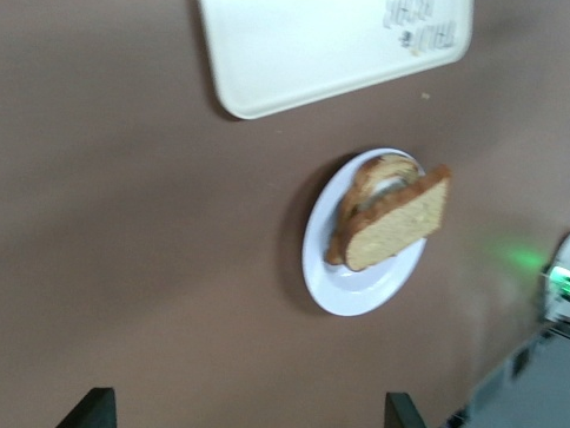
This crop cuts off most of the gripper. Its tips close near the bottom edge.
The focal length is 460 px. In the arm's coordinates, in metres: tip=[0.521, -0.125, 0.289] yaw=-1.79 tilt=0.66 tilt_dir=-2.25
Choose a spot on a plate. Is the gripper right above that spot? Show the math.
Plate: at (343, 291)
Spot straight below the gripper: (70, 220)
Error right in the image ≈ 0.302 m
Error up in the image ≈ -0.152 m
Image right, in the arm's axes = (cos(yaw), sin(yaw)) = (cos(-1.79), sin(-1.79)) = (-0.217, -0.976)
Image up, in the arm's axes = (-sin(yaw), cos(yaw)) = (0.976, -0.217)
Move = error right × image right + error up × image up = 0.302 × (-0.217, -0.976) + (-0.152) × (0.976, -0.217) = (-0.214, -0.262) m
Target = tip + move = (0.521, -0.125) + (-0.214, -0.262) = (0.307, -0.387) m
Distance to move = √((-0.214)² + (-0.262)²) = 0.338 m
Lined up (within 0.02 m)? 0.338 ≥ 0.02, so no
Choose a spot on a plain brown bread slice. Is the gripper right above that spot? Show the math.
Plain brown bread slice: at (406, 215)
Spot straight below the gripper: (70, 220)
Error right in the image ≈ 0.339 m
Error up in the image ≈ -0.040 m
Image right, in the arm's axes = (cos(yaw), sin(yaw)) = (cos(-1.79), sin(-1.79)) = (-0.217, -0.976)
Image up, in the arm's axes = (-sin(yaw), cos(yaw)) = (0.976, -0.217)
Move = error right × image right + error up × image up = 0.339 × (-0.217, -0.976) + (-0.040) × (0.976, -0.217) = (-0.113, -0.322) m
Target = tip + move = (0.521, -0.125) + (-0.113, -0.322) = (0.408, -0.447) m
Distance to move = √((-0.113)² + (-0.322)²) = 0.341 m
Lined up (within 0.02 m)? 0.341 ≥ 0.02, so no
